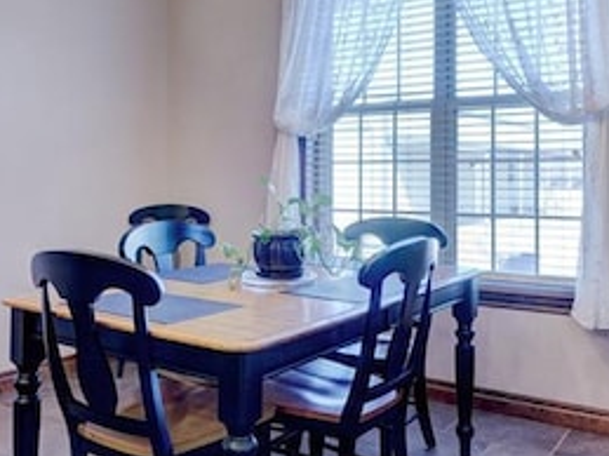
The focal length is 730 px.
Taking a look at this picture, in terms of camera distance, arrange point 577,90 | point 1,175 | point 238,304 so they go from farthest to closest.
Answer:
1. point 1,175
2. point 577,90
3. point 238,304

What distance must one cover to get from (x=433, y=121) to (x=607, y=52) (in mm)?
899

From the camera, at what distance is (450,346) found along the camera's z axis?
3.60 m

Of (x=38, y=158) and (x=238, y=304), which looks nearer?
(x=238, y=304)

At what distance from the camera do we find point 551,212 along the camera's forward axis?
10.9ft

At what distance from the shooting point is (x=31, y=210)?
389 centimetres

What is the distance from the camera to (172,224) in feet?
10.3

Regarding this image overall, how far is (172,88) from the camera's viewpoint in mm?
4567

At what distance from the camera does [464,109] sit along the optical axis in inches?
139

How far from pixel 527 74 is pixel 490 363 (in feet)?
4.43

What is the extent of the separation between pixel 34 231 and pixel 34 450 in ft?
6.43

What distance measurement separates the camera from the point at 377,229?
3.14 m

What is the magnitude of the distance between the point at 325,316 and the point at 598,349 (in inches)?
66.8

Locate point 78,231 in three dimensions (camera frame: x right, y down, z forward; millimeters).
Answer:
(-1278, 11, 4133)

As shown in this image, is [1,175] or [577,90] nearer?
[577,90]

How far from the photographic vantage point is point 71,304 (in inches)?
70.3

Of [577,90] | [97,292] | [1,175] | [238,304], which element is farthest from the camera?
[1,175]

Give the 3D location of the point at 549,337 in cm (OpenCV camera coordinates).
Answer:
(109, 48, 332)

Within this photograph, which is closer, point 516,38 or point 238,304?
point 238,304

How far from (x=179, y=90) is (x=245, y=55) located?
1.84 ft

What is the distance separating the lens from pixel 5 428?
327cm

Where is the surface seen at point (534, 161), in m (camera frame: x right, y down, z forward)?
(1.06, -0.31, 3.34)

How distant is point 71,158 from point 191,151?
0.75 meters
